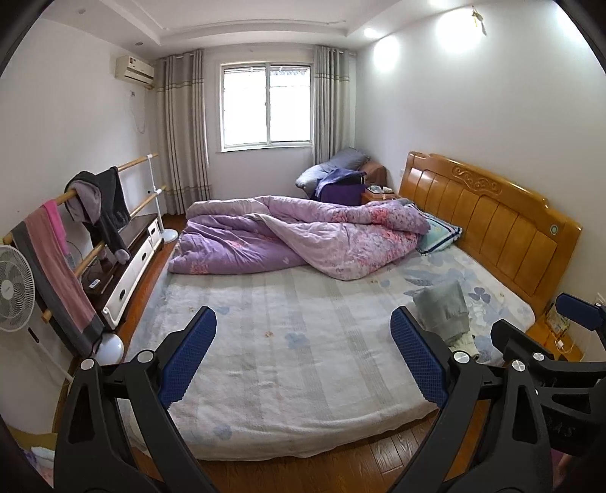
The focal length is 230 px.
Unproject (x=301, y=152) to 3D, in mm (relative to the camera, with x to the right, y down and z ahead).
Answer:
(-23, -1457, 3481)

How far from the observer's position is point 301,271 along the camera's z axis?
1298 mm

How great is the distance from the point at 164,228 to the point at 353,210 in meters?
2.766

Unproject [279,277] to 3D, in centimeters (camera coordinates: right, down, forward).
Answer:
(-12.9, 17.9, 124.7)

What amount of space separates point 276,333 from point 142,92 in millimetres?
3547

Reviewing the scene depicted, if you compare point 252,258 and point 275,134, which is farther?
point 275,134

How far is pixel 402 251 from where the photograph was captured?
1.338 metres

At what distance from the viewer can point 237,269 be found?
1242 millimetres

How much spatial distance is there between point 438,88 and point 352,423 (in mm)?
2522

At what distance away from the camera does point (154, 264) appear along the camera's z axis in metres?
2.224

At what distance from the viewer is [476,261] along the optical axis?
1331 millimetres

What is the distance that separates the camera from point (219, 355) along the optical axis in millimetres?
787

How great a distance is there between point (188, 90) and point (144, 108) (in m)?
0.695

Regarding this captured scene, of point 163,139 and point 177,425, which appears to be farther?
point 163,139

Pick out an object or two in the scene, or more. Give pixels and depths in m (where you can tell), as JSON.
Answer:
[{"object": "low cabinet", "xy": [128, 258]}, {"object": "wooden headboard", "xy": [492, 220], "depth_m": 1.190}, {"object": "crumpled purple quilt", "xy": [295, 235], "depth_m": 1.344}, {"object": "fan", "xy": [15, 288]}]

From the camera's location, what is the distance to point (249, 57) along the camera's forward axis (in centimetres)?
265.7

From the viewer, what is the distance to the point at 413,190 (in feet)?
6.782

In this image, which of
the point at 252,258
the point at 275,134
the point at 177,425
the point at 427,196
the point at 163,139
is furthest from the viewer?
the point at 275,134
